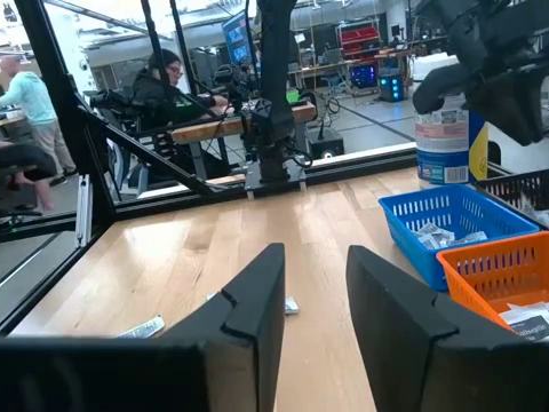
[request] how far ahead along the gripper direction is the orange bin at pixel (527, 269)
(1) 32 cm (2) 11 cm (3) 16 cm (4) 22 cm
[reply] (4) 22 cm
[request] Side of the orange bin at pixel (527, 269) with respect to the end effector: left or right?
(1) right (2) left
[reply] (1) right
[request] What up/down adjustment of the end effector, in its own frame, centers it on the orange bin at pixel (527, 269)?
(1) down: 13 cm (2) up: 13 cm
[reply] (1) down: 13 cm
